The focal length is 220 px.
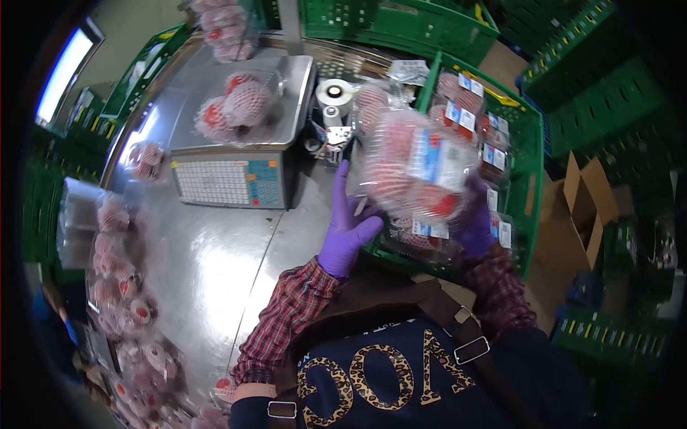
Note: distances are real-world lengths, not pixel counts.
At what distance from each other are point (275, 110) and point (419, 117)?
27.8 cm

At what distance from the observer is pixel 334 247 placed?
0.27 meters

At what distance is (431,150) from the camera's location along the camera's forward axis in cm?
24.4

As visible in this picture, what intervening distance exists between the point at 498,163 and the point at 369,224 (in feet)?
1.84

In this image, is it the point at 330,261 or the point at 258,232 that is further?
the point at 258,232

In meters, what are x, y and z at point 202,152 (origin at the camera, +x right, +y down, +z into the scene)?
(-0.347, -0.147, 0.384)

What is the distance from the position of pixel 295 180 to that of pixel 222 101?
273 mm

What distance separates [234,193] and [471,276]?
20.26 inches

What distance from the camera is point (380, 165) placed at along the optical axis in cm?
27.0

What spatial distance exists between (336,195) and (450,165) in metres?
0.15

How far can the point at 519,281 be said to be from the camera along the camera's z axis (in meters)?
0.29

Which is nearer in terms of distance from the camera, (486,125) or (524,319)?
(524,319)

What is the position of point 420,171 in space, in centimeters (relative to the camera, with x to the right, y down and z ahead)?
(7.2, -5.4, 24.3)

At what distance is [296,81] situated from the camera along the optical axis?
41.2 centimetres

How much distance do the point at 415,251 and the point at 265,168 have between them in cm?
37.2

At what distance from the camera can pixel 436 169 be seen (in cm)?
25.0

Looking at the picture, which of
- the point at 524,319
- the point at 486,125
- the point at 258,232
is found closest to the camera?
the point at 524,319

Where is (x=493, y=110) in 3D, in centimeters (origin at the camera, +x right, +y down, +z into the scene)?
(46.1, -36.8, 57.6)

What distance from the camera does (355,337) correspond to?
229mm

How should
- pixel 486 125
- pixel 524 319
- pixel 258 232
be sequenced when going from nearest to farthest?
pixel 524 319
pixel 258 232
pixel 486 125

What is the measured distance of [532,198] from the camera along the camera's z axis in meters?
0.46

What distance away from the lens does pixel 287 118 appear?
15.34 inches

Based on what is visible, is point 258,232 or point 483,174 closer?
point 258,232
